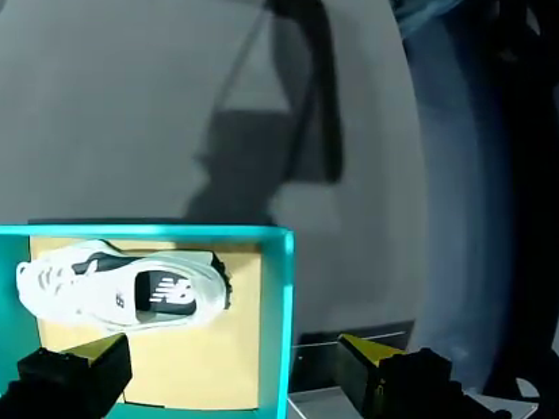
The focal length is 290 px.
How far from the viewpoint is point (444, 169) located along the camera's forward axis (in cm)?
50.2

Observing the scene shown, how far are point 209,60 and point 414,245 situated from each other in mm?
440

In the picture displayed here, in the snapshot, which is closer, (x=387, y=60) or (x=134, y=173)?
(x=134, y=173)

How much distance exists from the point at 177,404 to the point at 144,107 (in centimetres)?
45.1

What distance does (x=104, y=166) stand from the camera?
348 mm

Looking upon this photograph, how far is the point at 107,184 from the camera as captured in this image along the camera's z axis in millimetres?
348

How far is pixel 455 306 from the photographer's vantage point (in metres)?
0.498

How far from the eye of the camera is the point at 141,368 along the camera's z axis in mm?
334

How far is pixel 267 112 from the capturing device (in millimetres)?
401

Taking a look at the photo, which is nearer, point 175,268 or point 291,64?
point 175,268

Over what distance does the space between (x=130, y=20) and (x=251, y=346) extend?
56.7 centimetres

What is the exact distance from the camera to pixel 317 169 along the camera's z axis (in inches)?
16.21

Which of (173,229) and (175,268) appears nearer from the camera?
(173,229)

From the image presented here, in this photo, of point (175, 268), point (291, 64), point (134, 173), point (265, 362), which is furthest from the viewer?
point (291, 64)

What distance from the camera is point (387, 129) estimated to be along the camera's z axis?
0.444 metres

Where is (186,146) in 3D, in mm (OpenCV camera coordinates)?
(-126, -89, 375)

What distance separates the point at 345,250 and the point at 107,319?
1.080ft

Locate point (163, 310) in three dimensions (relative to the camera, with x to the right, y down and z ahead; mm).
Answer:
(-137, 119, 306)

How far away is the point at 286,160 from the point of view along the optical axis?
0.403 m

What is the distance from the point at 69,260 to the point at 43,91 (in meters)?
0.306

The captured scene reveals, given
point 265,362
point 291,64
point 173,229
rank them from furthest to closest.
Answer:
point 291,64 → point 265,362 → point 173,229

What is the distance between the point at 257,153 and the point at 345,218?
15.8 centimetres

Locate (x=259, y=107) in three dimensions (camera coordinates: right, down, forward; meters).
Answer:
(-0.027, -0.149, 0.399)
